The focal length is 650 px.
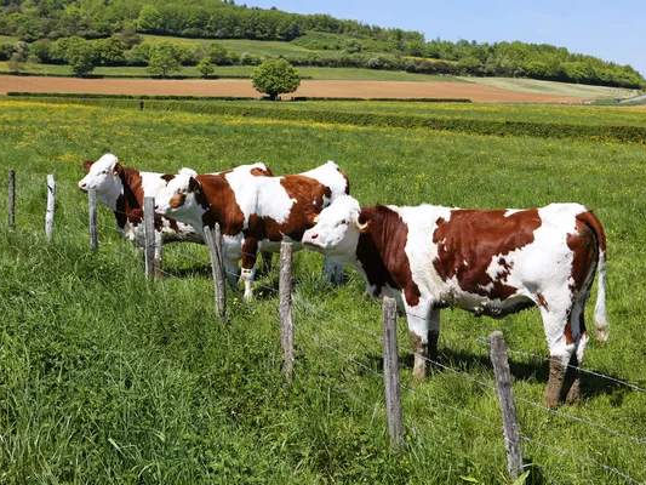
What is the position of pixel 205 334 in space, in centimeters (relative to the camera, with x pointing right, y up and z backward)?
(-114, -88, -629)

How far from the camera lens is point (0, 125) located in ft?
101

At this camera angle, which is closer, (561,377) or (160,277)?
(561,377)

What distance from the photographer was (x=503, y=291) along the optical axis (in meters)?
5.96

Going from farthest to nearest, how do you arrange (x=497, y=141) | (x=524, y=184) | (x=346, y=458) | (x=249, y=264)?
(x=497, y=141) > (x=524, y=184) > (x=249, y=264) > (x=346, y=458)

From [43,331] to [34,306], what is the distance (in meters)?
0.78

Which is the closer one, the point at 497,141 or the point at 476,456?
the point at 476,456

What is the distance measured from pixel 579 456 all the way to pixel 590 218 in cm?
221

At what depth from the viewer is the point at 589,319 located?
318 inches

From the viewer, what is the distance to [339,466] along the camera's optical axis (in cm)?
455

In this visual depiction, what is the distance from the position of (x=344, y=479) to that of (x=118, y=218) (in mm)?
7043

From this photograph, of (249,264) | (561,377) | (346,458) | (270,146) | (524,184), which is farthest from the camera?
(270,146)

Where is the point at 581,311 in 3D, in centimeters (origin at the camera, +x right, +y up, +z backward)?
(234, -62, -594)

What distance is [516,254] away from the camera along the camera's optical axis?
19.1ft

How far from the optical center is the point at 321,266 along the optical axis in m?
10.5

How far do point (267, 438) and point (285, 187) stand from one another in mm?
5105

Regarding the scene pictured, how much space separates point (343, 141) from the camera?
1177 inches

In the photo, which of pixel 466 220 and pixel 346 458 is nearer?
pixel 346 458

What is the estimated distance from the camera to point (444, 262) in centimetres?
617

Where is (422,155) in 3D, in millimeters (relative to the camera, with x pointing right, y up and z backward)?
(3903, 3406, -25698)

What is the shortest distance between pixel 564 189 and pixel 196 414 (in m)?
14.7

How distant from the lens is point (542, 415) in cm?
547

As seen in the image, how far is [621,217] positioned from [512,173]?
7.66 meters
